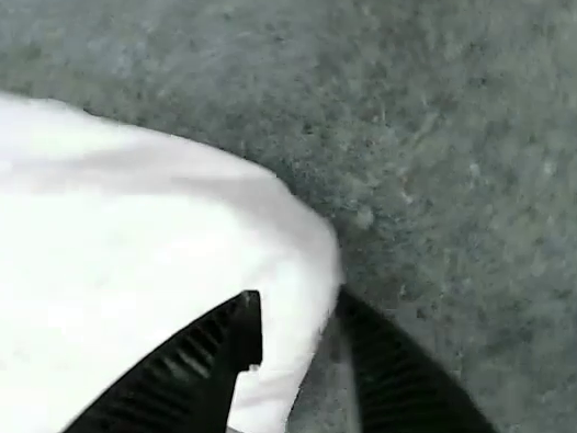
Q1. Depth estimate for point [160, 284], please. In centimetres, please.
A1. 21.1 centimetres

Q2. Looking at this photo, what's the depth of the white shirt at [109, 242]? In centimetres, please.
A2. 21.3 centimetres

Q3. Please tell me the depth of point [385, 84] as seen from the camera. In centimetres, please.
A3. 23.7 centimetres

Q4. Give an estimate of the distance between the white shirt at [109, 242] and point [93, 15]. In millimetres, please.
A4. 107 millimetres

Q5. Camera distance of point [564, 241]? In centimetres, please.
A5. 24.5 centimetres

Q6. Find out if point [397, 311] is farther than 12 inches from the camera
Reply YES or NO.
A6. NO

